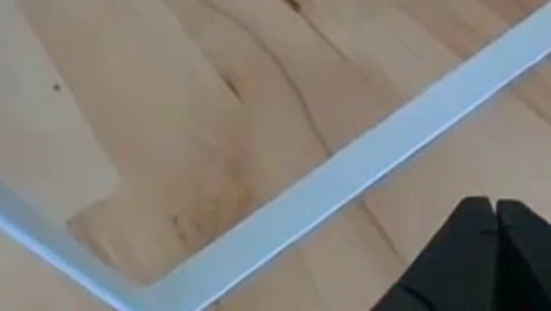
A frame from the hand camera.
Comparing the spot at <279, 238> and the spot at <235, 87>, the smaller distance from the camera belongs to the spot at <279, 238>.
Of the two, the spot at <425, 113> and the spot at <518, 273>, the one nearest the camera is the spot at <518, 273>.
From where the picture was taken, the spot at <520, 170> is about 19 cm away.
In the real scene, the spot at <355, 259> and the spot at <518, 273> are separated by 12 cm, point to point.
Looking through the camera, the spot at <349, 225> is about 20 cm away.
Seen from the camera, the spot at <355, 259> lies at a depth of 20 cm.
